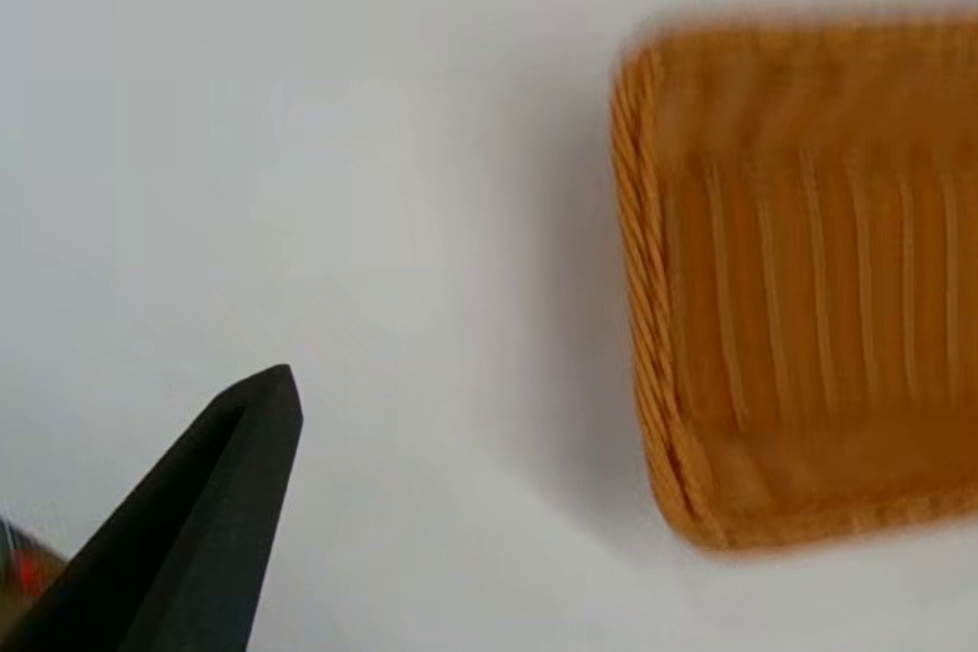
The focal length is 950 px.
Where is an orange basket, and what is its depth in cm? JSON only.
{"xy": [942, 197], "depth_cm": 45.2}
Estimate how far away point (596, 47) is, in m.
0.414
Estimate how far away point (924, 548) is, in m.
0.468
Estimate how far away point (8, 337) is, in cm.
35.9
